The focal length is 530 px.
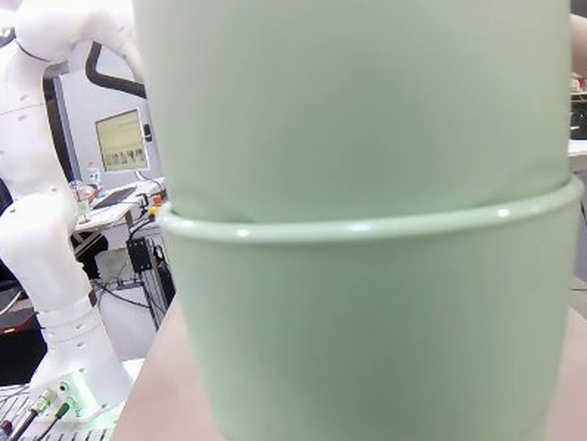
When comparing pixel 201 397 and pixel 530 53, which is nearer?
pixel 530 53

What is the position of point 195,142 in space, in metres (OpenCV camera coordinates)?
(-0.013, -0.011, 0.070)

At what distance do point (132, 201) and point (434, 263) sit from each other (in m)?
2.87

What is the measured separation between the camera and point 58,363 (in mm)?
867

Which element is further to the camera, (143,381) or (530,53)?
(143,381)

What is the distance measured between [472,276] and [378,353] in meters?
0.02

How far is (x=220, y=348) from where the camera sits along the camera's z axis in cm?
7.8

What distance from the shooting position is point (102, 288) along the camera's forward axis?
258.3cm

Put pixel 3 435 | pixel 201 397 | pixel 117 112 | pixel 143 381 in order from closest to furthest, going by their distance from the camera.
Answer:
1. pixel 201 397
2. pixel 143 381
3. pixel 3 435
4. pixel 117 112

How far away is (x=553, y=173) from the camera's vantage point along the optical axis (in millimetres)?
67

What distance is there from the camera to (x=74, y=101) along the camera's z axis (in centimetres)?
361.7

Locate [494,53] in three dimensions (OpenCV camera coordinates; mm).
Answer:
(23, -20, 58)

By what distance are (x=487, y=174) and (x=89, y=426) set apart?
37.01 inches

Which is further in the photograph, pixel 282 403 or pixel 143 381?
pixel 143 381

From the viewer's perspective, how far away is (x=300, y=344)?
0.07 m

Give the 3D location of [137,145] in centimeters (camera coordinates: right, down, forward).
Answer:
(-98.2, -48.6, 322.7)

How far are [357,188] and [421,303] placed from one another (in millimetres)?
16

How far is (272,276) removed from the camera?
0.218 ft

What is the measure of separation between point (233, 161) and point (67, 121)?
13.749 ft

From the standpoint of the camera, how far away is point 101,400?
0.87m

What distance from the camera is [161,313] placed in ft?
8.63

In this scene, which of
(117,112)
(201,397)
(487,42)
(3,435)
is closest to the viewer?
(487,42)
